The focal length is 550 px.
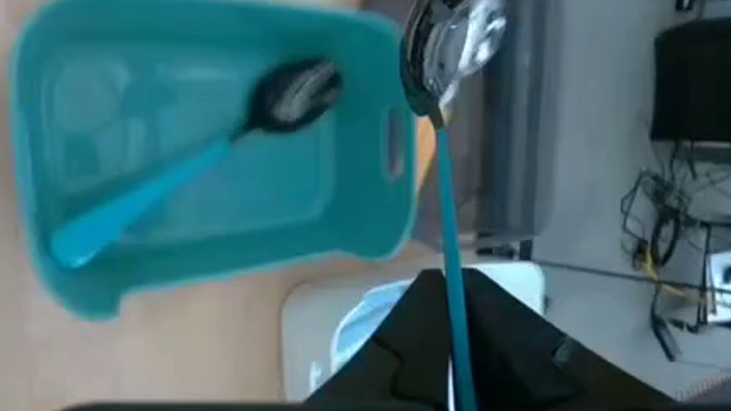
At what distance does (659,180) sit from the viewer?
240.4 centimetres

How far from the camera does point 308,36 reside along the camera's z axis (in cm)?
32.9

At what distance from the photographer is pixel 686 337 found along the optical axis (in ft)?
8.366

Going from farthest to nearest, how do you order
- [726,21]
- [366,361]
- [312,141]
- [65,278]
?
1. [726,21]
2. [312,141]
3. [65,278]
4. [366,361]

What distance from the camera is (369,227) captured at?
35.7 cm

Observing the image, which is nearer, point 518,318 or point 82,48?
point 518,318

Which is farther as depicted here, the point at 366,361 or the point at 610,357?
the point at 610,357

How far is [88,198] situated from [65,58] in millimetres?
75

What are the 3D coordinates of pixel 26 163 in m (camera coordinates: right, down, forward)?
(-0.142, -0.018, 0.236)

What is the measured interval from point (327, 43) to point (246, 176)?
0.099 metres

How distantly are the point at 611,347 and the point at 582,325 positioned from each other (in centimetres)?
28.6

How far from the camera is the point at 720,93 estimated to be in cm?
206.8

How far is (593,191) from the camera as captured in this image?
85.43 inches

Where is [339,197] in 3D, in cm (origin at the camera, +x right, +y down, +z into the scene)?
(-1.8, -0.6, 38.4)

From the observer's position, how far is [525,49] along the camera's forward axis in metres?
0.434

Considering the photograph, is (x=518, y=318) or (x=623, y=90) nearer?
(x=518, y=318)

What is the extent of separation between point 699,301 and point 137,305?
281.2cm

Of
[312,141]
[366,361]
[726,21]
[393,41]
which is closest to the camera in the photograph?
[366,361]

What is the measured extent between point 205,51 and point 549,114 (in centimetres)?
26.2

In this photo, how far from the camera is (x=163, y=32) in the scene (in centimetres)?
29.8

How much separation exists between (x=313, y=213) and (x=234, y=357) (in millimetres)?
111

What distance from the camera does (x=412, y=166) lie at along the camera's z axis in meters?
0.341

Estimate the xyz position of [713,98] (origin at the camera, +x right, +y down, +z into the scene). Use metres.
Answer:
(1.381, -0.423, 2.091)
